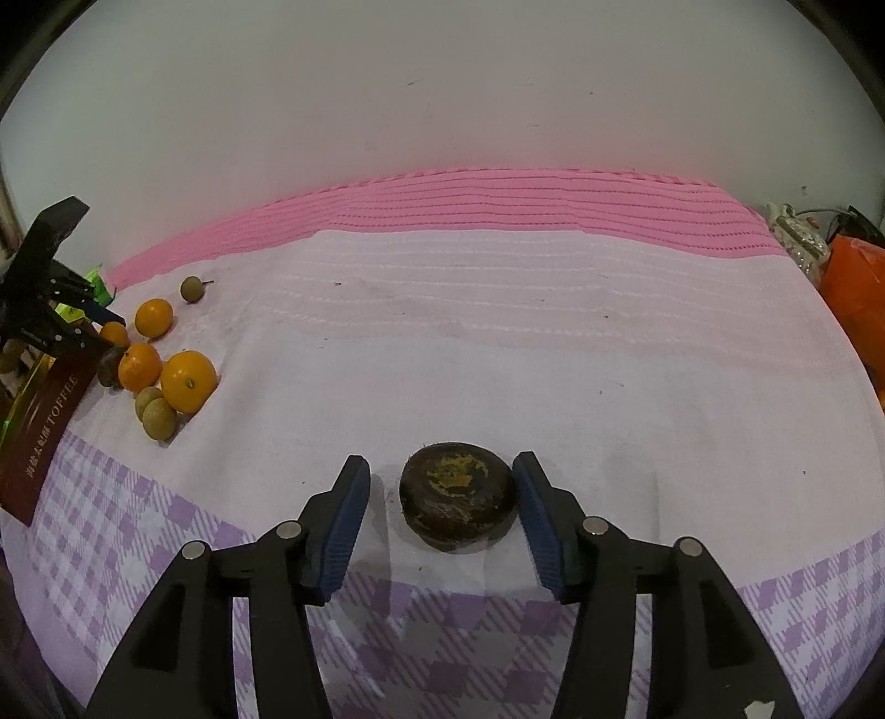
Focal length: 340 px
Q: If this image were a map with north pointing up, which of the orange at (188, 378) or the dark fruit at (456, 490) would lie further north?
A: The orange.
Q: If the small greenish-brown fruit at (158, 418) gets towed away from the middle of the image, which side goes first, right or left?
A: Left.
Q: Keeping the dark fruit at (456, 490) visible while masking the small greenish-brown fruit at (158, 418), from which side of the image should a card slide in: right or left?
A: Left.
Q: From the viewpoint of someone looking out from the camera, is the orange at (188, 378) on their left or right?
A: Left.
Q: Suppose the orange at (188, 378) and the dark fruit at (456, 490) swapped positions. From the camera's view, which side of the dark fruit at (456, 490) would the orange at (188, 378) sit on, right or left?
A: Right.
